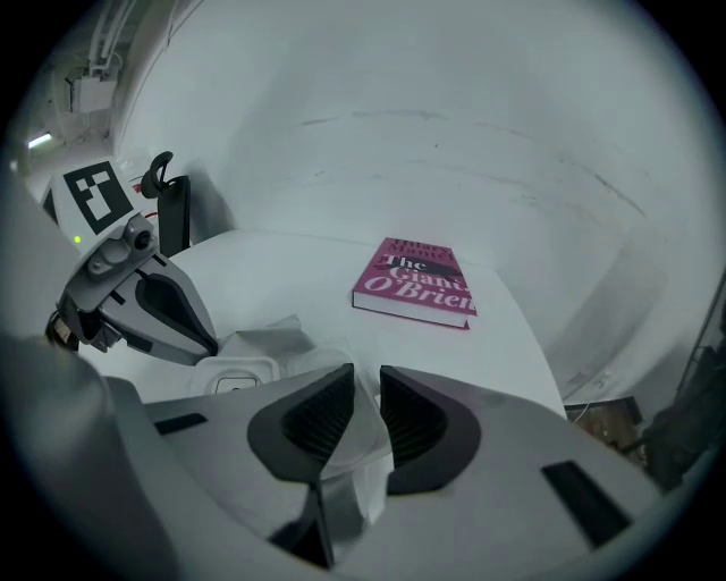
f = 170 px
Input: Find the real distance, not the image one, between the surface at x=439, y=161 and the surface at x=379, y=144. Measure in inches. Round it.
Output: 5 in
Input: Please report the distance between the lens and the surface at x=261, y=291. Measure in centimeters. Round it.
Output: 26 cm
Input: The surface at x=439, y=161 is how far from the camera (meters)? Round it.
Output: 0.30 m
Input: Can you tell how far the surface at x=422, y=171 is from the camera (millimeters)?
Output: 321 mm
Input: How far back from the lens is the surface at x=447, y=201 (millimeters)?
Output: 337 mm
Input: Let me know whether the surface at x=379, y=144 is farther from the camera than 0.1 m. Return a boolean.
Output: true
